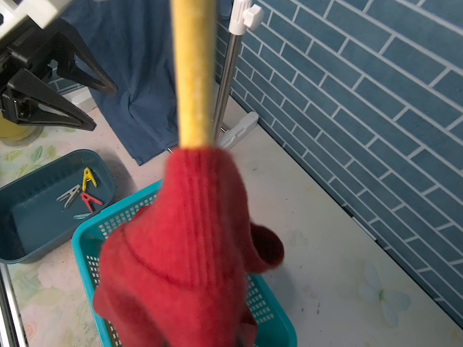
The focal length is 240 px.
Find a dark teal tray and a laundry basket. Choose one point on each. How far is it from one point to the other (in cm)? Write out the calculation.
Dark teal tray: at (29, 223), depth: about 54.5 cm
Laundry basket: at (275, 329), depth: about 41.4 cm
Offset across the image: about 52.2 cm
Depth offset = 54.5 - 41.4 = 13.1 cm
Distance = sqrt(offset across the image^2 + depth offset^2) = sqrt(52.2^2 + 13.1^2) = 53.8 cm
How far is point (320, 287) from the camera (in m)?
0.534
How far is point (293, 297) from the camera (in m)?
0.518
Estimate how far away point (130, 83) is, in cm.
68.1
